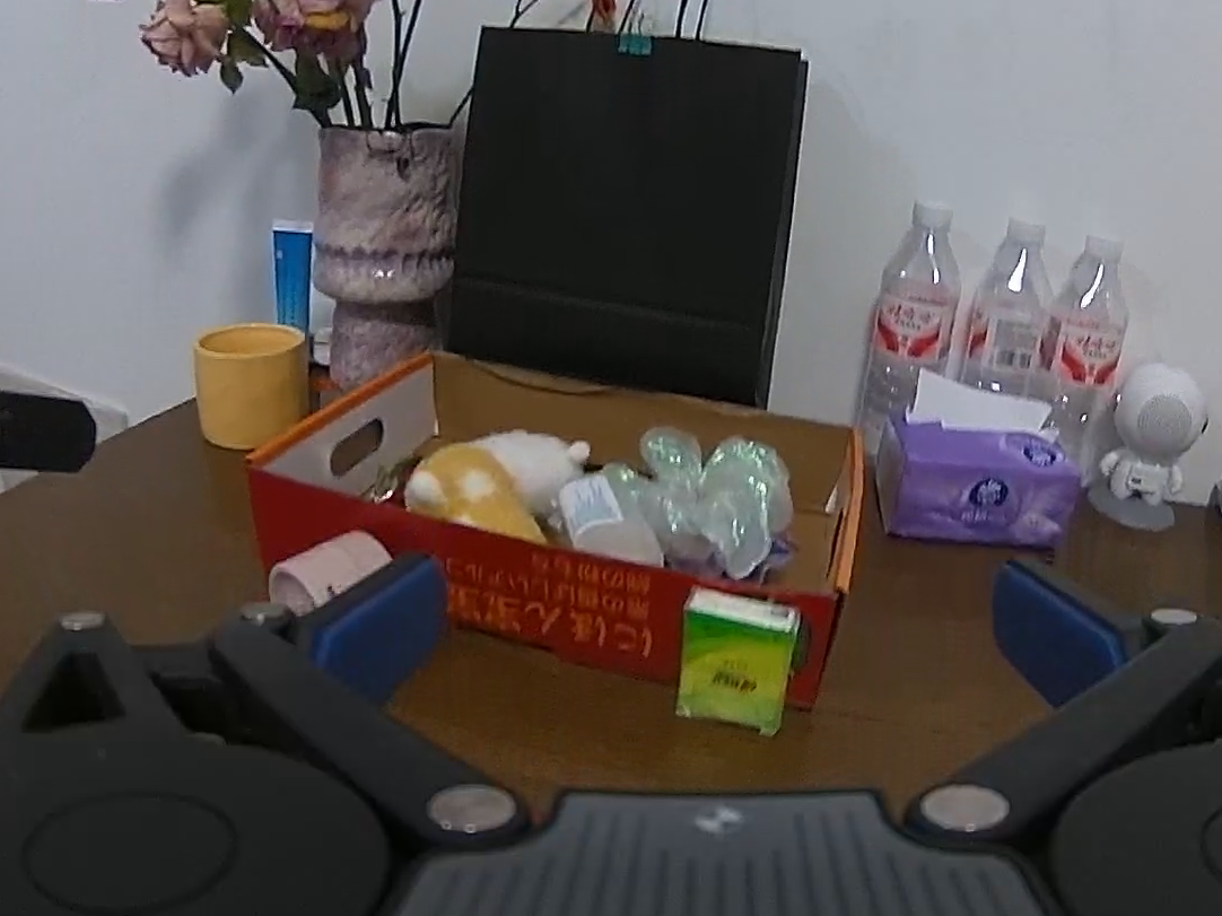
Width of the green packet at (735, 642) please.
roughly 5.0 centimetres
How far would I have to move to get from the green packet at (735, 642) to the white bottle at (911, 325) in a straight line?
Straight line: 36.5 centimetres.
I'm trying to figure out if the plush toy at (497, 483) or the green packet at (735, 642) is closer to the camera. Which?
The nearer one is the green packet.
